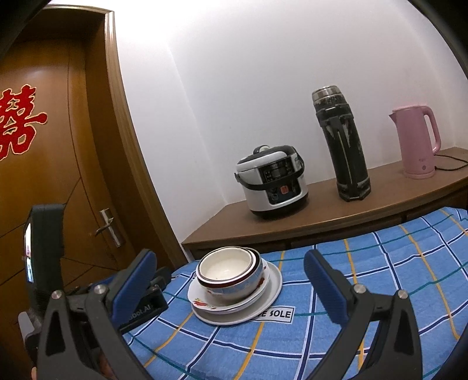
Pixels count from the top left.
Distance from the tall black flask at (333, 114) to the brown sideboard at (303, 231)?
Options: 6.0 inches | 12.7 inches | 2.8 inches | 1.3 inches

12.7 inches

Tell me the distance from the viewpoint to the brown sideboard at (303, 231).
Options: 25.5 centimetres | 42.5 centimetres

42.5 centimetres

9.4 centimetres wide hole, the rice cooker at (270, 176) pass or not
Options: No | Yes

No

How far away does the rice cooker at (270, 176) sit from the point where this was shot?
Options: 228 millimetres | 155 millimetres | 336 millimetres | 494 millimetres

494 millimetres

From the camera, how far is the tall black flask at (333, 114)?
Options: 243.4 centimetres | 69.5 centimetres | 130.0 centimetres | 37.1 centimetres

37.1 centimetres

